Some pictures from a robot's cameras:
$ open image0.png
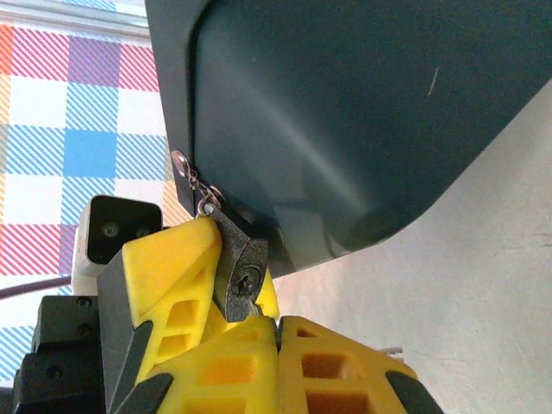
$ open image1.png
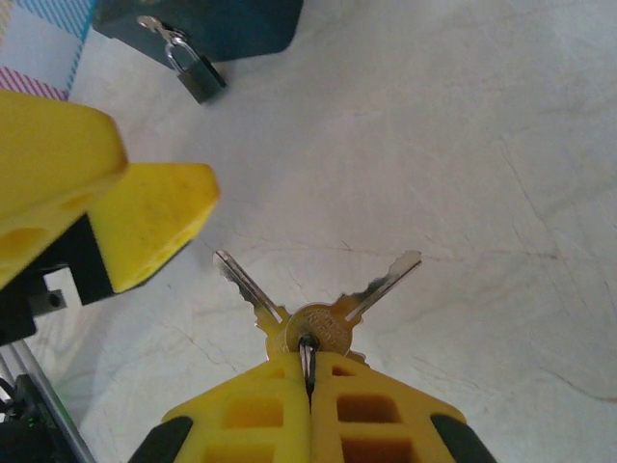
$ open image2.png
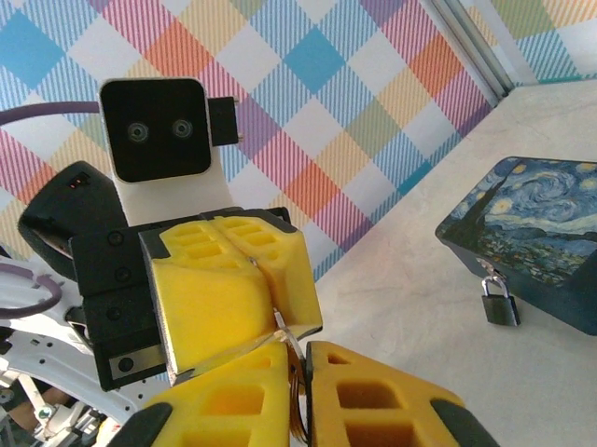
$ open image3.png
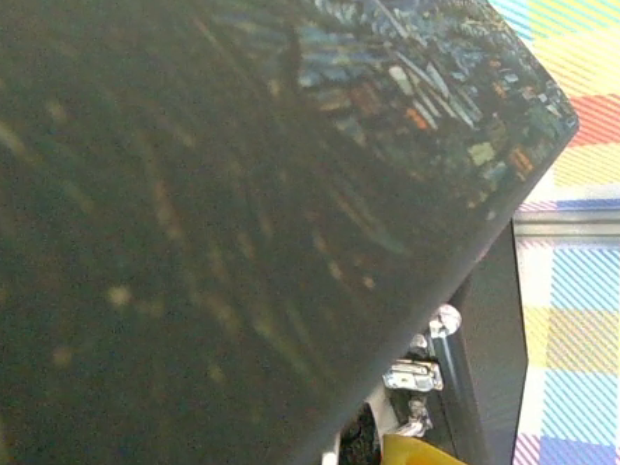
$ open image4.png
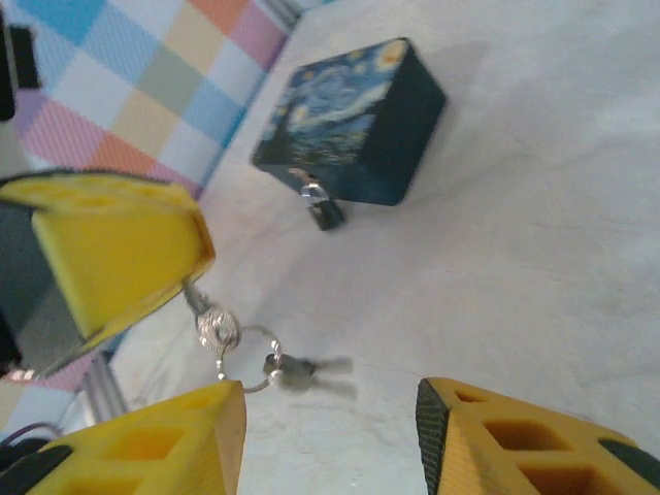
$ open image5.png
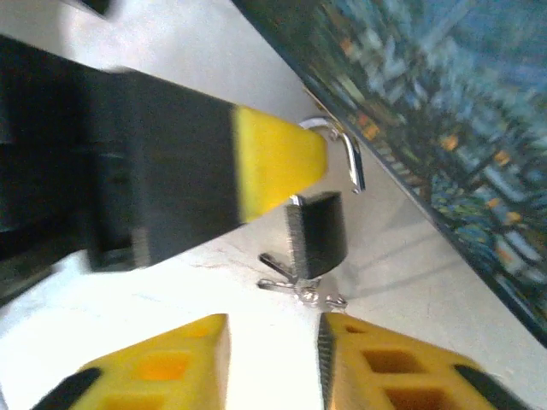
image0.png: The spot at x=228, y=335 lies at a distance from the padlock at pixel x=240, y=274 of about 3.6 centimetres.
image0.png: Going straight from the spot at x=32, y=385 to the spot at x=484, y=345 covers 19.8 centimetres.
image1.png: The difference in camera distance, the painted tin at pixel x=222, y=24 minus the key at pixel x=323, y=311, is 15.2 centimetres.
